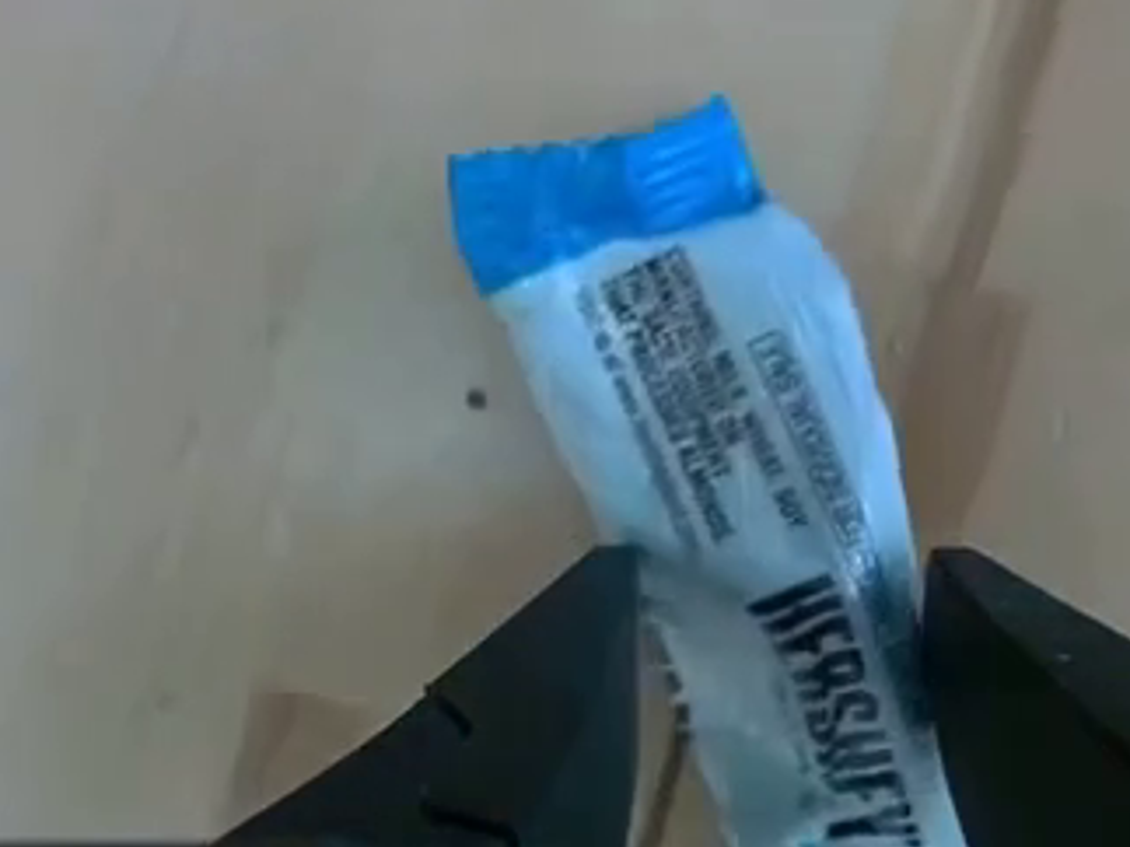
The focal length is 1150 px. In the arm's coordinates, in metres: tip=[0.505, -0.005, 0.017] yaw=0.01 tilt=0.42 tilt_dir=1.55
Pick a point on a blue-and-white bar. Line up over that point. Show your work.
Blue-and-white bar: pixel (729, 642)
Spot straight below the gripper: (814, 614)
Error right in the picture ≈ -0.008 m
Error up in the picture ≈ -0.003 m
Picture right, in the arm's axes = (cos(yaw), sin(yaw)) = (cos(0.01), sin(0.01)) = (1.000, 0.010)
Picture up, in the arm's axes = (-sin(yaw), cos(yaw)) = (-0.010, 1.000)
Move = error right * picture right + error up * picture up = -0.008 * (1.000, 0.010) + (-0.003) * (-0.010, 1.000) = (-0.008, -0.003) m
Goal = tip + move = (0.505, -0.005) + (-0.008, -0.003) = (0.497, -0.008) m
Distance to move = sqrt((-0.008)^2 + (-0.003)^2) = 0.009 m
Already lined up (within 0.02 m)? 0.009 < 0.02, so yes
